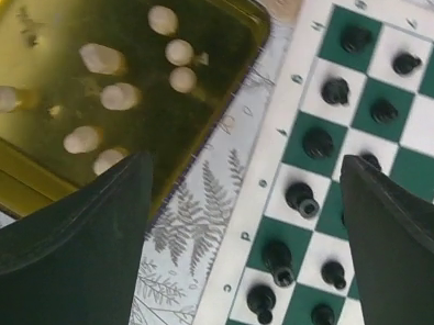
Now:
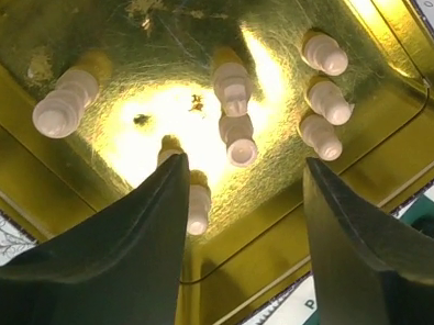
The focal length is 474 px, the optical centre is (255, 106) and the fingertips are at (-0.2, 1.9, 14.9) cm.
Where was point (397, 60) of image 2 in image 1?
[226, 11]
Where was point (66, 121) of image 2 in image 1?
out of view
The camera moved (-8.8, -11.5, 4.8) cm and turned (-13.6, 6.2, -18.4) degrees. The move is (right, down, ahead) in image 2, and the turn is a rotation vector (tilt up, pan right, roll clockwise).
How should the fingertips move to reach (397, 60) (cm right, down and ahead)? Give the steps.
Same point in image 1: (226, 11)
Lens distortion: small
Corrected for the turn = (226, 11) rotated by (13.6, -6.2, 18.4) degrees = (224, -128)
Disparity in y = -128 − 60 = -188 px
Pixels from centre = -128 − 106 = -234 px
Depth = (focal length × move down − pixels from centre × move ahead) ÷ disparity = (474 × (-11.5) − (-234) × 4.8) ÷ (-188) = (-5451 − (-1123.2)) ÷ (-188) = -4327.8 ÷ (-188) = 23.0 cm
Right of the camera = (x − centre x) × depth ÷ focal length = (397 − 255) × 23.0 ÷ 474 = 6.9 cm
Down from the camera = (y − centre y) × depth ÷ focal length = (60 − 106) × 23.0 ÷ 474 = -2.2 cm
Offset = (right, down, depth) − fingertips = (6.9, -2.2, 23.0) − (-0.2, 1.9, 14.9) = (7.1, -4.1, 8.1) cm
Is that point where the fingertips would close? no
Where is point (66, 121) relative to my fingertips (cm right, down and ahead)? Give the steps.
Same point in image 1: out of view, so can't triangulate
Depth by eye ≈ 17.0 cm
Right of the camera = (x − centre x) × depth ÷ focal length = (66 − 255) × 17.0 ÷ 474 = -6.8 cm
Down from the camera = (y − centre y) × depth ÷ focal length = (121 − 106) × 17.0 ÷ 474 = 0.5 cm
Offset = (right, down, depth) − fingertips = (-6.8, 0.5, 17.0) − (-0.2, 1.9, 14.9) = (-6.6, -1.4, 2.1) cm
Is that point where the fingertips would close? no
